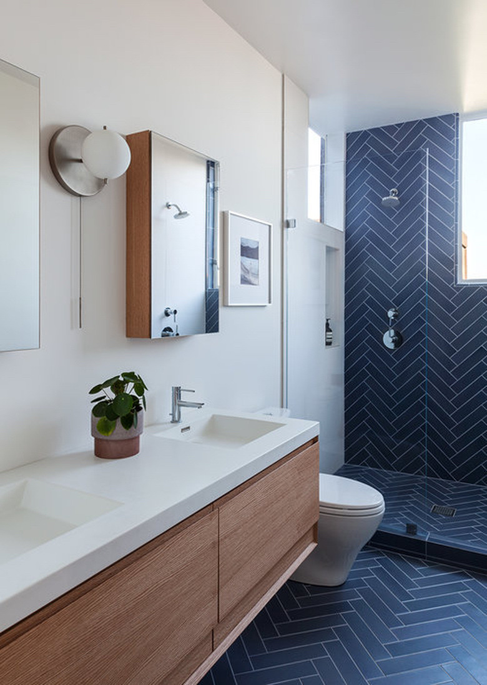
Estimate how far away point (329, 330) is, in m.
3.22
